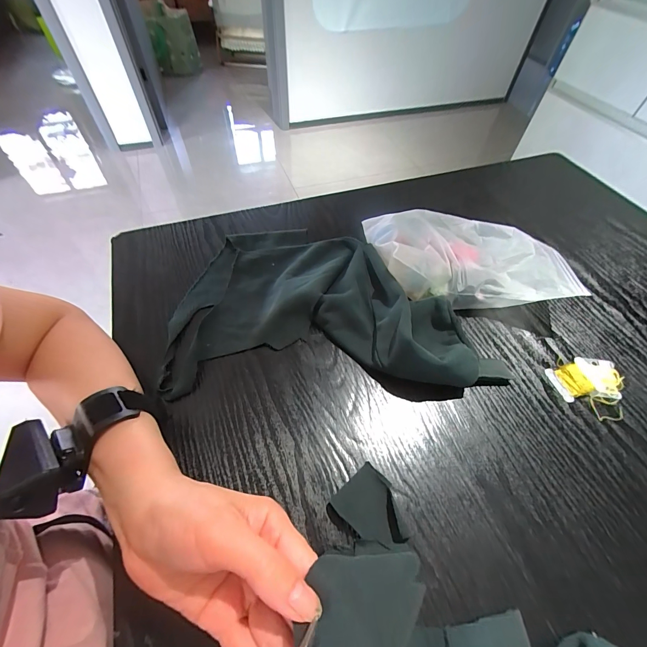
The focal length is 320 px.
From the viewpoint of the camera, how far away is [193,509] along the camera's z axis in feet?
0.587

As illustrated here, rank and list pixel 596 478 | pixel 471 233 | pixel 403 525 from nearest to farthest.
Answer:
1. pixel 403 525
2. pixel 596 478
3. pixel 471 233

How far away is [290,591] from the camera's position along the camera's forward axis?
0.158 m

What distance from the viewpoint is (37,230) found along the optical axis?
1.782 metres

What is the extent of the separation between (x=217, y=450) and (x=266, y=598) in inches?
5.64

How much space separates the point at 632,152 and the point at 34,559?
6.306ft

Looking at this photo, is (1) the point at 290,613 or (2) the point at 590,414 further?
(2) the point at 590,414

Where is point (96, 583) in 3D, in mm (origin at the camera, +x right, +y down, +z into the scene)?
(-209, 239, 292)

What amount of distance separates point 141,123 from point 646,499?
8.722 feet

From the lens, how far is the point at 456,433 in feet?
0.974

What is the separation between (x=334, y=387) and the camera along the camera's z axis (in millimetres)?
319

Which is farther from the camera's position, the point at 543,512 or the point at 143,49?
the point at 143,49

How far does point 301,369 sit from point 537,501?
0.233 meters

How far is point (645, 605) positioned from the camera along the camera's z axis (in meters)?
0.230

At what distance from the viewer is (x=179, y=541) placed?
167mm

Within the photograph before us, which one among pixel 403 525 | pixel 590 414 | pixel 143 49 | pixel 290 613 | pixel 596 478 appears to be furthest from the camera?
pixel 143 49

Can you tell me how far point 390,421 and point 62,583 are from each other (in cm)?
31.8

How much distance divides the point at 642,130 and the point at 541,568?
1631 mm

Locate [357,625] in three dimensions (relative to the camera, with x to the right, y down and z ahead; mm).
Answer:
(17, 149, 157)

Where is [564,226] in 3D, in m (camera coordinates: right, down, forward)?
(0.428, -0.172, 0.565)

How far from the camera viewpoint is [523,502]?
26.5 centimetres

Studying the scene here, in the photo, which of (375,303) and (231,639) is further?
(375,303)

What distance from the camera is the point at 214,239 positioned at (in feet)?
1.434
